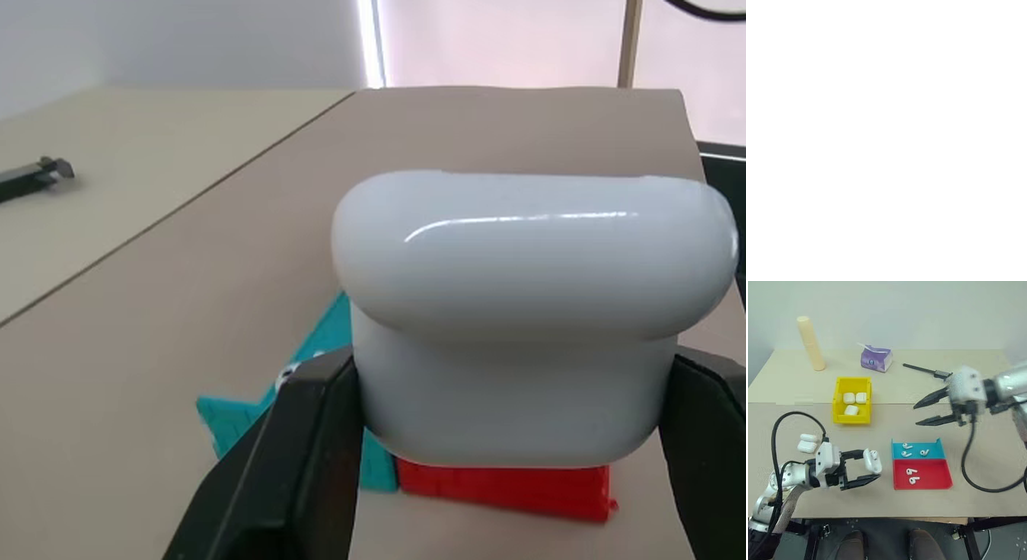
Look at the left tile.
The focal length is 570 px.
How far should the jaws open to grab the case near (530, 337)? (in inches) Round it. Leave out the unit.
2

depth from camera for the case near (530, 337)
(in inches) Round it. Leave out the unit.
3

